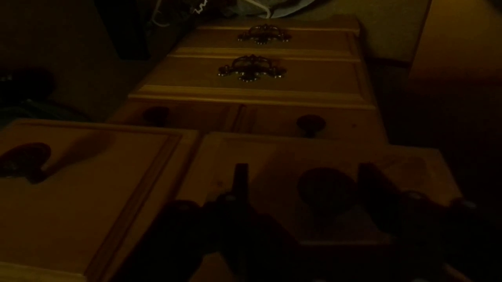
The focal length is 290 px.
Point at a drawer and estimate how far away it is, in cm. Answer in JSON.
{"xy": [351, 124], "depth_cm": 35.0}
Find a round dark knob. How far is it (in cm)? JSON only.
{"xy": [311, 122], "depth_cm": 32.4}
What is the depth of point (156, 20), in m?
0.75
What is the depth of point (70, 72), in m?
0.89
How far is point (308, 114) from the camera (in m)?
0.34
